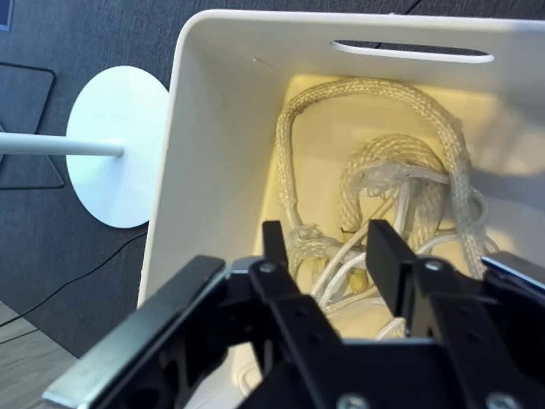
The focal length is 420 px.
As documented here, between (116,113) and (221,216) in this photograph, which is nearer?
(221,216)

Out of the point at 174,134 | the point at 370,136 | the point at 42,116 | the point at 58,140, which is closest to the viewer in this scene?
the point at 174,134

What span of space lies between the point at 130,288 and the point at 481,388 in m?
1.597

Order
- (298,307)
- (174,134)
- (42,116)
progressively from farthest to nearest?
(42,116) > (174,134) > (298,307)

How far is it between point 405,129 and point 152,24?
1.235 metres

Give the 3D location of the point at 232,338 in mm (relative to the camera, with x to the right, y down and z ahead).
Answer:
(-12, 41, 127)

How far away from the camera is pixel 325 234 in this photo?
41.3 cm

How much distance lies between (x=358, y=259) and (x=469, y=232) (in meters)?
0.091

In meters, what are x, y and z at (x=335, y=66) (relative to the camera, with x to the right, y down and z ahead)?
(0.054, -0.119, 0.361)

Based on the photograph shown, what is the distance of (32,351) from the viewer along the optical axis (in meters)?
1.657

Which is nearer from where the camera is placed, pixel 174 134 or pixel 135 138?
pixel 174 134

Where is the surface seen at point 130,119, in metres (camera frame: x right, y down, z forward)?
(-0.499, -0.299, 1.448)

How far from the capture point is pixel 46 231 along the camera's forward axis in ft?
5.695

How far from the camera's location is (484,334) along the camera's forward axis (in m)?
0.090

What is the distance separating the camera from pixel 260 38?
0.304 meters

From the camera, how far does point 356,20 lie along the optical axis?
235 mm

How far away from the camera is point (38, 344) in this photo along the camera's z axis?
1702mm

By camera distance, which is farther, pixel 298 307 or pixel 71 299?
pixel 71 299

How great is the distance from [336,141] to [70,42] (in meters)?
1.521

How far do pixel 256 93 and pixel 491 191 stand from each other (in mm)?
217

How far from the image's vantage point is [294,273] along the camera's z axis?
0.421 metres

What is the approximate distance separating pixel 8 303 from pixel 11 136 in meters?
1.147

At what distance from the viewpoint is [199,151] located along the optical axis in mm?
346
